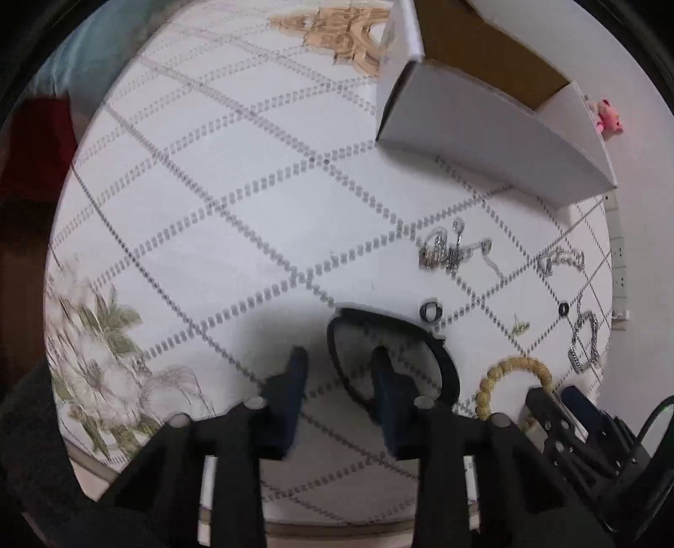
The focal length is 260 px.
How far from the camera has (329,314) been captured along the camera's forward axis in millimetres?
133

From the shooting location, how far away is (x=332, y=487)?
0.125m

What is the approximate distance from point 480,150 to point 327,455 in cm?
21.9

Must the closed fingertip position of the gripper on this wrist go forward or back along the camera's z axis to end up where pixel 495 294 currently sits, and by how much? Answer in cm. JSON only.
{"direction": "forward", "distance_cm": 1.9}

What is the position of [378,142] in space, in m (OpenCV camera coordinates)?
(0.025, -0.091, 0.145)

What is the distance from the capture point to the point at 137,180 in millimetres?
121

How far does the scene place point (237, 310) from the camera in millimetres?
127

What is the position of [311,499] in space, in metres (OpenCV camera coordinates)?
(-0.017, 0.136, 0.123)

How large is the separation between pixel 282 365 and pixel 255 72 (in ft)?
0.673

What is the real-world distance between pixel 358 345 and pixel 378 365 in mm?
26

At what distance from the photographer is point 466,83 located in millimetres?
87

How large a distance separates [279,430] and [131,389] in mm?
117

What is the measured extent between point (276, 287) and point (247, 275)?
0.017 meters

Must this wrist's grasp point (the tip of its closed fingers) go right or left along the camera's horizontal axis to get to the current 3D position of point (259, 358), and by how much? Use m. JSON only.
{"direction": "left", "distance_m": 0.041}

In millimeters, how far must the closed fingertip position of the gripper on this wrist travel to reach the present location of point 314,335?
15

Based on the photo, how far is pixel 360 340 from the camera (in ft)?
0.441

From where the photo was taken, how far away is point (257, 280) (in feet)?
0.424

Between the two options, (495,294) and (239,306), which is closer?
(239,306)

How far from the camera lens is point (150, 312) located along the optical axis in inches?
4.67

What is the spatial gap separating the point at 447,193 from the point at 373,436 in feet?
0.512

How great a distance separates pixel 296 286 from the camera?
0.132m

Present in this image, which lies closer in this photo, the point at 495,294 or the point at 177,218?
the point at 177,218

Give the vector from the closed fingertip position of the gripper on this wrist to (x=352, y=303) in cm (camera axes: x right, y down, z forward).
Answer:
(0.7, -2.6, 0.5)

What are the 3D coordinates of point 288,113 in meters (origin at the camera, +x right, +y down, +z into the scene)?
(-0.033, -0.113, 0.139)
